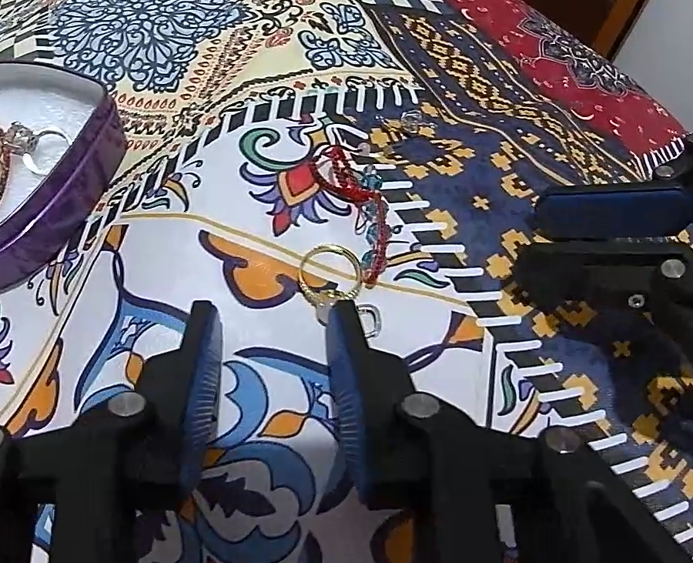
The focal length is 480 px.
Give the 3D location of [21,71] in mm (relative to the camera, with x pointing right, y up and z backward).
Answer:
(-145, 90, -159)

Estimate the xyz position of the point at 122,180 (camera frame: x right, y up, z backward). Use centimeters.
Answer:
(-9.2, 4.0, -17.5)

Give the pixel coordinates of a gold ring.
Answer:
(331, 265)

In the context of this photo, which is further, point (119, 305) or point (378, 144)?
point (378, 144)

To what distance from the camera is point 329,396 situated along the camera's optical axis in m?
0.124

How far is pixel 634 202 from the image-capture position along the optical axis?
0.132 metres

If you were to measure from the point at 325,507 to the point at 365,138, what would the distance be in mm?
133

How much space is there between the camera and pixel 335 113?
0.592 ft

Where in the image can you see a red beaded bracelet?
(369, 196)

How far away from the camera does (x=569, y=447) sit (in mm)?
73

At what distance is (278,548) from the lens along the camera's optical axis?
0.100 meters

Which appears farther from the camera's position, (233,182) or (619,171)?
(619,171)

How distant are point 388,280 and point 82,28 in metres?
0.212

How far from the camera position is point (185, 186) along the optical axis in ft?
0.499

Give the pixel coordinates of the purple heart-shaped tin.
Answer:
[21,179]

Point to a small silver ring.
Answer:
[369, 321]

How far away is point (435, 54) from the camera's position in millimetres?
243

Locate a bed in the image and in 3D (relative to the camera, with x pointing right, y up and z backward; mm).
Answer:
(545, 63), at (138, 137, -272)

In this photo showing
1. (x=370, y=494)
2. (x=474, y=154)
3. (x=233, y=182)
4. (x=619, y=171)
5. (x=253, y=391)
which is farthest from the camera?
(x=619, y=171)

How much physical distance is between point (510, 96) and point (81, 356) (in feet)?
0.794

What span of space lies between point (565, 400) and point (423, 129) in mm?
126

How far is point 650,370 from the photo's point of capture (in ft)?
0.405
